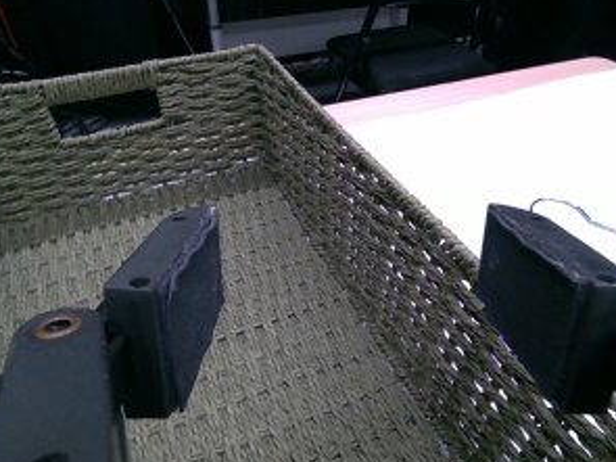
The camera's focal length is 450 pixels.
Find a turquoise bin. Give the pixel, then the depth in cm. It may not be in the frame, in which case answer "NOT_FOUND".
NOT_FOUND

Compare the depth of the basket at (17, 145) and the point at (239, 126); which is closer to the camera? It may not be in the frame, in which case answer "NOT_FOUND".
basket at (17, 145)

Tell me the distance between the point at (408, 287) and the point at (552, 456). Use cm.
9.9

